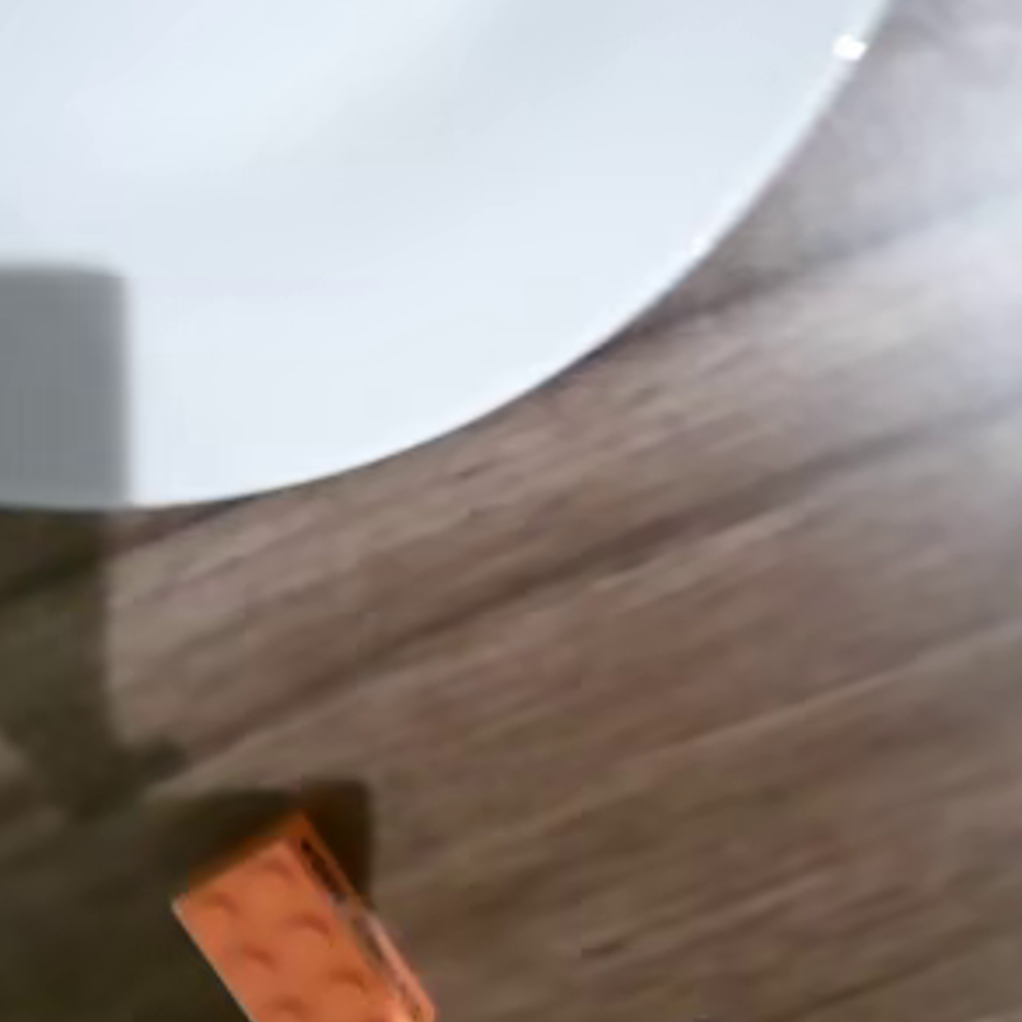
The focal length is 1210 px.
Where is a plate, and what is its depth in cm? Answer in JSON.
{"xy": [1, 110], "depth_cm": 15.2}
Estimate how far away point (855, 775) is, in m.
0.17
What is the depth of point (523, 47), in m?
0.15
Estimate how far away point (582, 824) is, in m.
0.17
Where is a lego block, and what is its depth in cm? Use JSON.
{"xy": [281, 922], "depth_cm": 15.7}
